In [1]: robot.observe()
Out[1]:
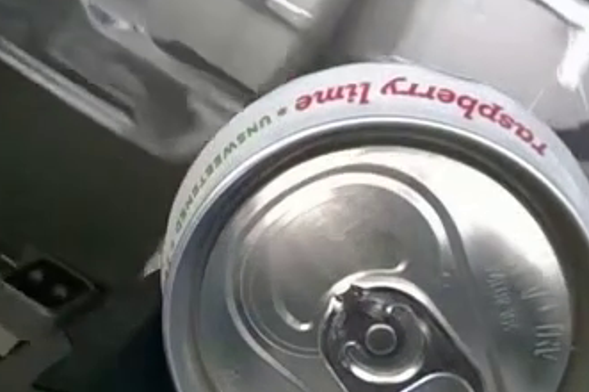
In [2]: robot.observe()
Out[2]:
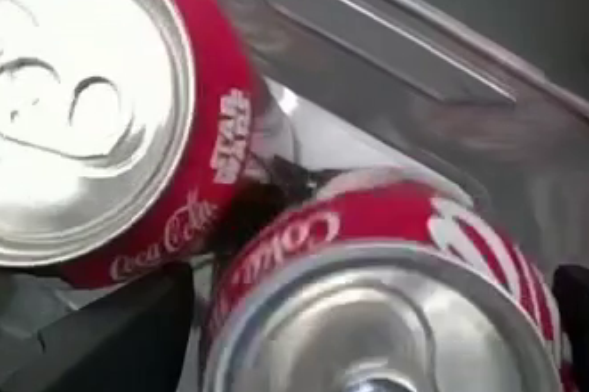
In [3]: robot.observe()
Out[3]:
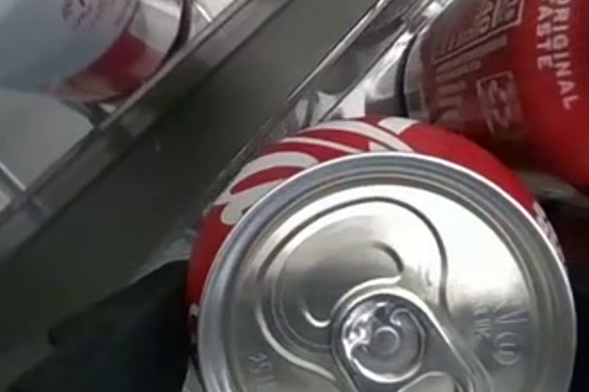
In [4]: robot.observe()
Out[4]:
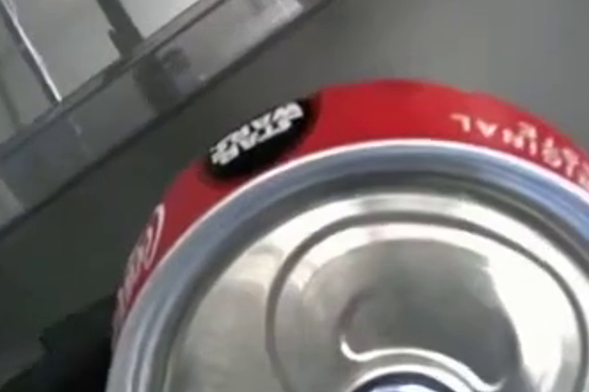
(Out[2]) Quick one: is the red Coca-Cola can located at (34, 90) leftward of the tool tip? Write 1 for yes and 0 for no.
1
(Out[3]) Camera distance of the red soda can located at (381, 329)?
81 millimeters.
